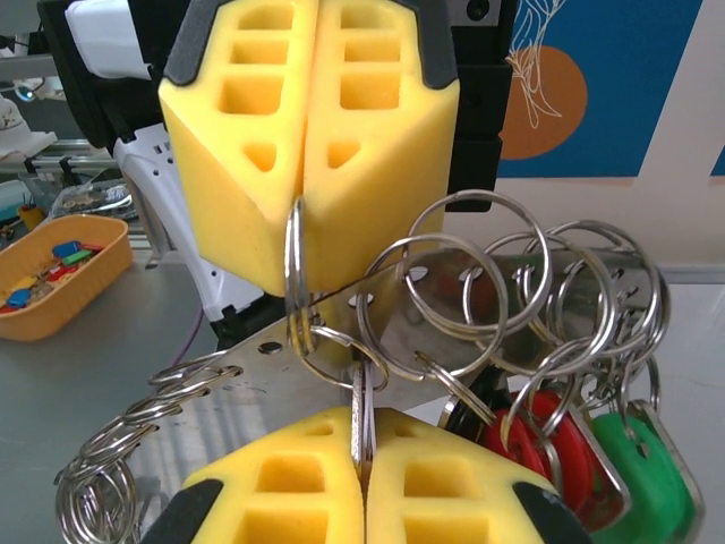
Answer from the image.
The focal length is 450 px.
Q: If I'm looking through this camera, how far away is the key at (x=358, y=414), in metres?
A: Around 0.079 metres
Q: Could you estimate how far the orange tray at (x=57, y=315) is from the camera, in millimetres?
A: Around 624 millimetres
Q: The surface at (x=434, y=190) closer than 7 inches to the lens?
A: Yes
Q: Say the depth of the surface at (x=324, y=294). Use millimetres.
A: Around 67 millimetres
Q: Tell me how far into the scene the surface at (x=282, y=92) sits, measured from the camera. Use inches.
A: Around 2.8 inches
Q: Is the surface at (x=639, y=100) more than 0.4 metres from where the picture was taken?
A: Yes
